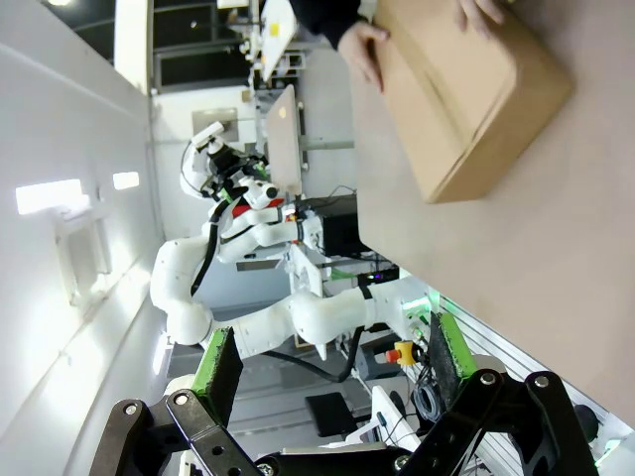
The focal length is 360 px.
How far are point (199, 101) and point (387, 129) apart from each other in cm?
451.6

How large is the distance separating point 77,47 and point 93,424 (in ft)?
10.258

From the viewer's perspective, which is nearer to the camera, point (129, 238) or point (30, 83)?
point (30, 83)

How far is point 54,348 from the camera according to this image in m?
1.904

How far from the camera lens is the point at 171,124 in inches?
179.15

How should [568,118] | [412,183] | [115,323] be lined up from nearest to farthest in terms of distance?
[568,118], [412,183], [115,323]

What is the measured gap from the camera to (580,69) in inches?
11.69

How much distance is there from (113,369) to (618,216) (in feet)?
11.117

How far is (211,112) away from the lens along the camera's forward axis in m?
4.663

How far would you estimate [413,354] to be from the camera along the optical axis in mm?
1057

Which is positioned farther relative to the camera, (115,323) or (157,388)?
(157,388)

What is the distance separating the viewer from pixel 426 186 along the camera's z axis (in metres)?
0.509

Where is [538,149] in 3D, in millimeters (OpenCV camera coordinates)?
(285, -125, 397)

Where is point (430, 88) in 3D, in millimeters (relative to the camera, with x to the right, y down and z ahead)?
(155, -217, 453)

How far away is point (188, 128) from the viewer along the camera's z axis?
15.192ft

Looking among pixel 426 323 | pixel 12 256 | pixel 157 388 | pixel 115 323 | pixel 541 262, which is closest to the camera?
pixel 541 262

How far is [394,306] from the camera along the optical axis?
965mm

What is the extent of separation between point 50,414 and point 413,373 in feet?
7.128

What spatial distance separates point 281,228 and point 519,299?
1.788 metres

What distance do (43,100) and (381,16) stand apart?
102.08 inches

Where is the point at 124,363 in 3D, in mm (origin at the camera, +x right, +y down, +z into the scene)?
(-1806, 1100, 2938)

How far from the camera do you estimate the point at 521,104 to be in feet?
1.096

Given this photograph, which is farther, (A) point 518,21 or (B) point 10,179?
(B) point 10,179
